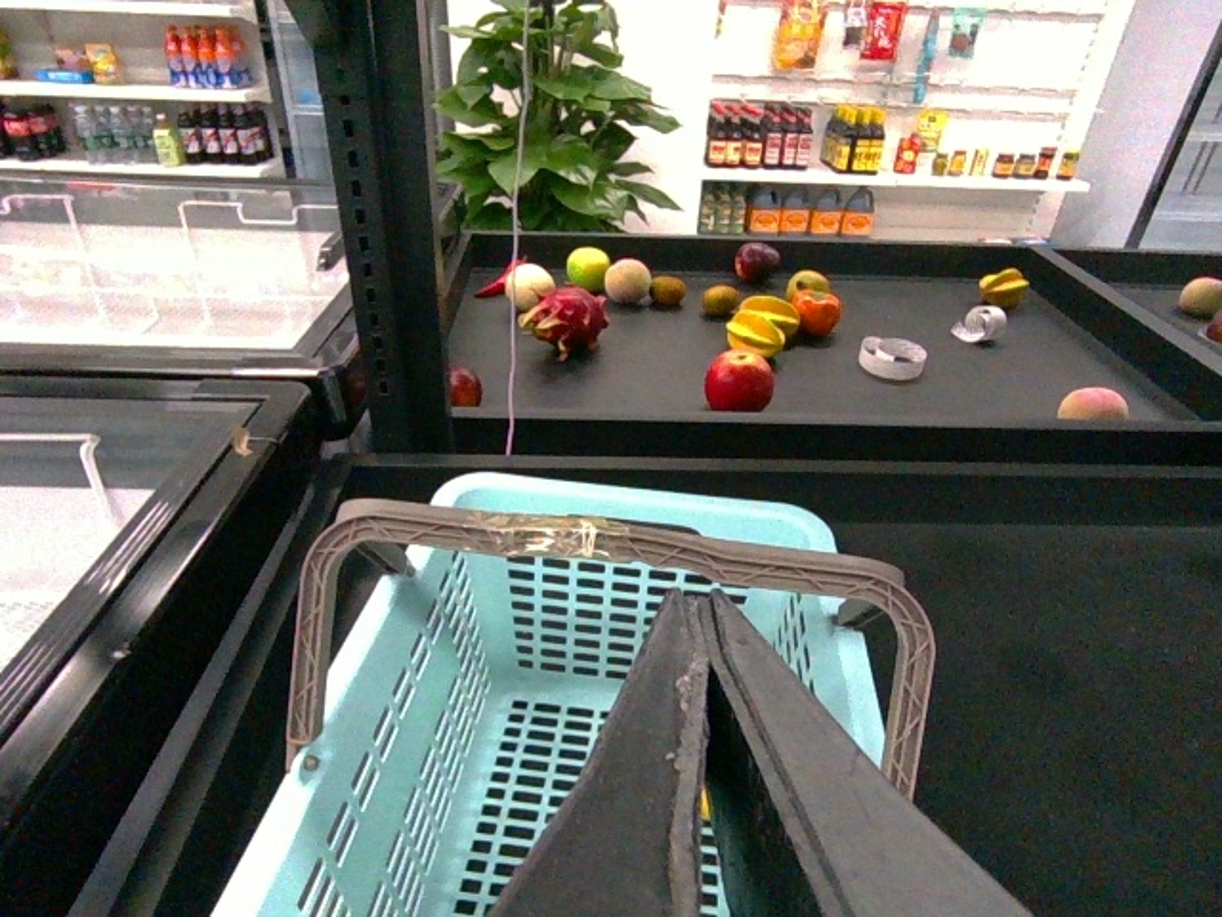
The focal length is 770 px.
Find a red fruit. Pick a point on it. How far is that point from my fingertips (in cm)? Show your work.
Where the fingertips would meet: at (687, 607), depth: about 10.2 cm
Red fruit: at (739, 383), depth: about 104.5 cm
Ahead = object depth - fingertip depth = 104.5 - 10.2 = 94.3 cm
Right of the fingertips: about 16.7 cm
Down from the fingertips: about -13.7 cm
Total distance = sqrt(ahead^2 + right^2 + down^2) = sqrt(94.3^2 + 16.7^2 + (-13.7)^2) = 96.7 cm
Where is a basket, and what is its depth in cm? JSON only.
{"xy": [478, 673], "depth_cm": 60.3}
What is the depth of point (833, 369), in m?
1.228
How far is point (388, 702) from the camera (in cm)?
43.8
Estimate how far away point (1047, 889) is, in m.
0.528
